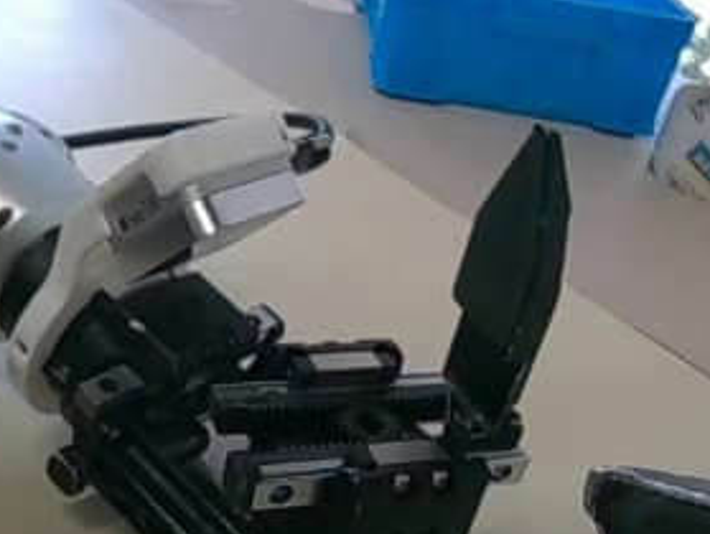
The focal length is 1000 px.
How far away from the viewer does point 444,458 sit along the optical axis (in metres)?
0.240

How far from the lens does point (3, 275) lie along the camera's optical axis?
28.8 centimetres

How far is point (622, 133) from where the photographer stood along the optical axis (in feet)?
2.283

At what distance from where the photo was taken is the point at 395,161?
574 mm

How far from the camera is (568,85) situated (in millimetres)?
679

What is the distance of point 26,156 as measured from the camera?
29.8cm

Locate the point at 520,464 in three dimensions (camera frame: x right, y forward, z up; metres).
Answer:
(0.040, 0.252, -0.049)

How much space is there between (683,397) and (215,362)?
0.220 m

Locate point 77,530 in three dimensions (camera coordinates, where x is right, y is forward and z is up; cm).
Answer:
(-7.9, 27.5, -7.5)

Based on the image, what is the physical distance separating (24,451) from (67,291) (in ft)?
0.253

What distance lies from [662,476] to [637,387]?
12.25 inches

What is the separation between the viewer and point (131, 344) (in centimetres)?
25.3

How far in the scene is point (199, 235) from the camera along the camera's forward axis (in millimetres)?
234

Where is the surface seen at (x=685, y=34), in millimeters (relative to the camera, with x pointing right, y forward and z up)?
(199, 671, 140)

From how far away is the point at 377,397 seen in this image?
25.0 centimetres
